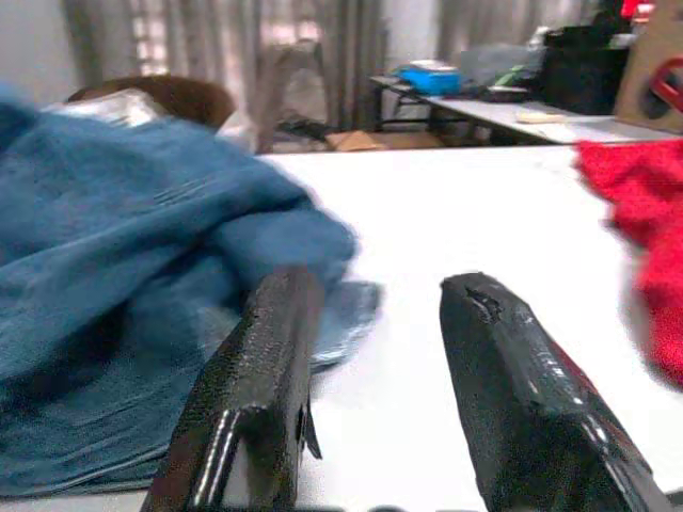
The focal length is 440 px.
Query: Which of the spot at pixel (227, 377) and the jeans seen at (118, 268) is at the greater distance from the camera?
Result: The jeans seen at (118, 268)
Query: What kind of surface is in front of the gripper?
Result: A white tabletop.
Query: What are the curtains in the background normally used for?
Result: They are used to cover windows, blocking light and giving privacy.
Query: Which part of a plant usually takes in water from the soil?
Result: The roots.
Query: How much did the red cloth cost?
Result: Can't tell from the photo.
